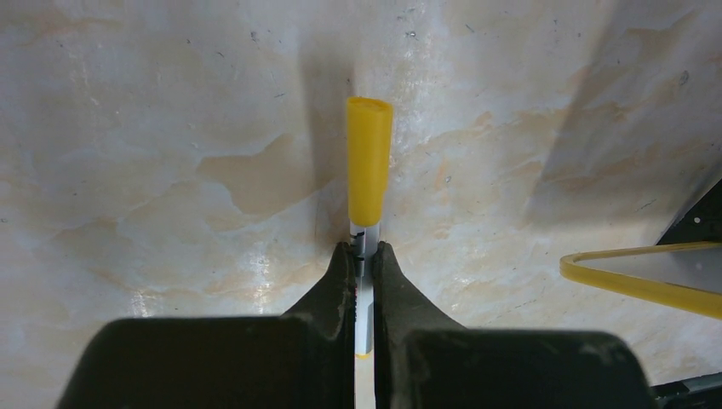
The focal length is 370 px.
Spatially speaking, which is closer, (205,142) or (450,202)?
(205,142)

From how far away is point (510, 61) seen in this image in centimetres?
12.2

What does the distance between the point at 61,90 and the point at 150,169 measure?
29 millimetres

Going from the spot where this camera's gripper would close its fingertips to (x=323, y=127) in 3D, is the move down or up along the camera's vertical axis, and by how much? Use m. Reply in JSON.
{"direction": "up", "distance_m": 0.044}

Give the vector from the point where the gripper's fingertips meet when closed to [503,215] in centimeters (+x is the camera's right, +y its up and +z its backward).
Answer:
(6.1, 1.5, -1.6)

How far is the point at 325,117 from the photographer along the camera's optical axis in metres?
0.117

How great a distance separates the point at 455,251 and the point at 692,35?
4.76 inches

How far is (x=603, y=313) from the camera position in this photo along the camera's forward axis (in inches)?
9.71

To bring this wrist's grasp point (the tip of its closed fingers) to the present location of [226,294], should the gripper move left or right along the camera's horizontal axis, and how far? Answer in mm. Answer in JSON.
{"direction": "left", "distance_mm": 58}

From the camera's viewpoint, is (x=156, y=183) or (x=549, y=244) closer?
(x=156, y=183)

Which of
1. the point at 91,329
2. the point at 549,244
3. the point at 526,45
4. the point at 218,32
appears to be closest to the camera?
the point at 218,32

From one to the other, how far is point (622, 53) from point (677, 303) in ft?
0.285

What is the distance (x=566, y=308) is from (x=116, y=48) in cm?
25.6

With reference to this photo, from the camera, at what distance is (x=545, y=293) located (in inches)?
8.39

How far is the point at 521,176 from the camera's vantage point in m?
0.154

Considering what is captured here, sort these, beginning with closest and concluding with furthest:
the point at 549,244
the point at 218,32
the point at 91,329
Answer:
1. the point at 218,32
2. the point at 91,329
3. the point at 549,244

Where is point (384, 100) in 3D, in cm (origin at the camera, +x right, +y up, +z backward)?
(0.6, 3.3, -11.9)

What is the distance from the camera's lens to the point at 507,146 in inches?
5.59

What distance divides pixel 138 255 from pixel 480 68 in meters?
0.134

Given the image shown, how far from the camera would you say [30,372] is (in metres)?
0.149

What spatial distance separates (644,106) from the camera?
0.484 ft

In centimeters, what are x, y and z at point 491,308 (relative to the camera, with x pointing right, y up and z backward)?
(7.1, -5.9, -20.8)

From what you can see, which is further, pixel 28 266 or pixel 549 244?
pixel 549 244

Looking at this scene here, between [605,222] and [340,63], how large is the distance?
161 millimetres

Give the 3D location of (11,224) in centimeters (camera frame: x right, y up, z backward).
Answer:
(-10.9, -0.6, -11.2)

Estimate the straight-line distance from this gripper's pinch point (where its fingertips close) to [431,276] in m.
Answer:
0.045

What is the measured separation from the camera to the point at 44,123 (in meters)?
0.098
